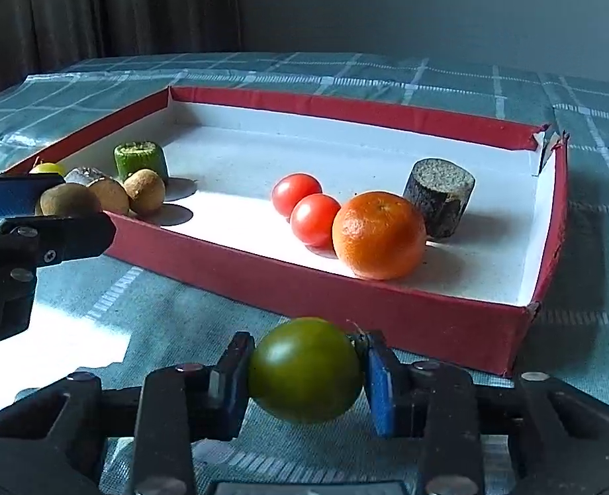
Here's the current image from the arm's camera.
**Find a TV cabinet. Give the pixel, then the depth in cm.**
Not in view.

**Is the separation between point (235,310) and the camera under 14 cm?**
No.

**How far back from the lens is the tray at pixel (312,278)? In cm, please. Roughly is fine. Leave out the unit.**
19

